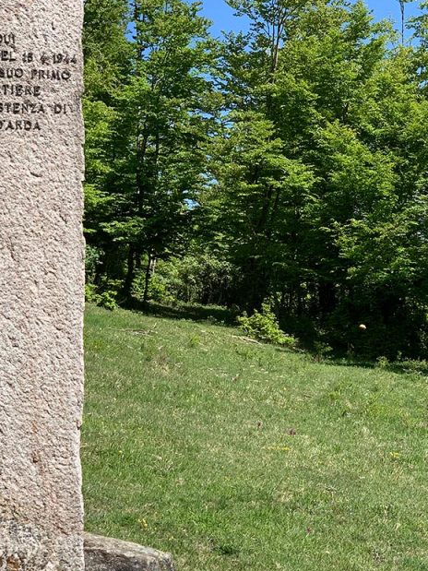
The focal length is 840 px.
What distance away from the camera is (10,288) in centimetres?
602

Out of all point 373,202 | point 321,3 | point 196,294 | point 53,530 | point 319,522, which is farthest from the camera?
point 196,294

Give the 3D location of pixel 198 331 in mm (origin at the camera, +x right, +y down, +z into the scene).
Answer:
(-527, 1608, 29263)

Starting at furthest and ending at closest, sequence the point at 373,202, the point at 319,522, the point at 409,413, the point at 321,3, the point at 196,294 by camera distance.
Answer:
the point at 196,294 → the point at 321,3 → the point at 373,202 → the point at 409,413 → the point at 319,522

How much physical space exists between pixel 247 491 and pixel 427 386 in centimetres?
1273

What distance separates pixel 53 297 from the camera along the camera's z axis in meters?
6.07

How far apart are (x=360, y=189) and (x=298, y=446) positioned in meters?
22.1

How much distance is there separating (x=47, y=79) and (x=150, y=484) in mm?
7512

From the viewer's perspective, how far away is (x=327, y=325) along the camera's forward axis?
1549 inches

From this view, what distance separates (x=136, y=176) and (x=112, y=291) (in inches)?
224

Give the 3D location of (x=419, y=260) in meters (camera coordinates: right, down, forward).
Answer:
(8.63, -1.05, 35.13)

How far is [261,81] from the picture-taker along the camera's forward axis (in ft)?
141

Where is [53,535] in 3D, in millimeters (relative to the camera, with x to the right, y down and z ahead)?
(-1151, 1799, 6044)

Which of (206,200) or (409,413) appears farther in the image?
(206,200)

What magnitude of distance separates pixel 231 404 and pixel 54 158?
1292 centimetres

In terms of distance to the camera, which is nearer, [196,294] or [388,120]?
[388,120]

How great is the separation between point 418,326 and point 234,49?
17335 millimetres

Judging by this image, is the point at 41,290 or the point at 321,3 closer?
the point at 41,290

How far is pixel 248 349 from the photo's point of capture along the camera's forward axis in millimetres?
26663

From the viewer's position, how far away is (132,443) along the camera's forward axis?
14.1 metres

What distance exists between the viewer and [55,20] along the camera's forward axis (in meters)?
6.23

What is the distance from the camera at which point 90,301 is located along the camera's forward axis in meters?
33.9

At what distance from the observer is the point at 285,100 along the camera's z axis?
1587 inches
